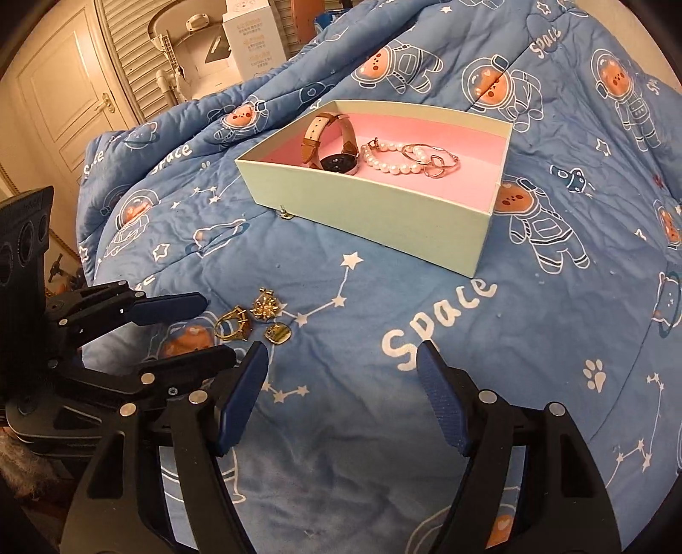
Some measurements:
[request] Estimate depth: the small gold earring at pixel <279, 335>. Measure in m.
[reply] Estimated at 0.143 m.
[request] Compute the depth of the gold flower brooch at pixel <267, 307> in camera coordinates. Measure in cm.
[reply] The camera is 15.5 cm from the gold flower brooch at pixel <267, 307>.
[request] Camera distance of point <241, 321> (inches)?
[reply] Point <241, 321> sits about 5.9 in away.
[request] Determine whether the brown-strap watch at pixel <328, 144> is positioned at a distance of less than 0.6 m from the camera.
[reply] yes
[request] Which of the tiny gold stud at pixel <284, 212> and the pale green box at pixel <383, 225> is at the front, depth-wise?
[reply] The pale green box sits closer.
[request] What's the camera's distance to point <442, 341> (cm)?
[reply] 12.3 cm or so.
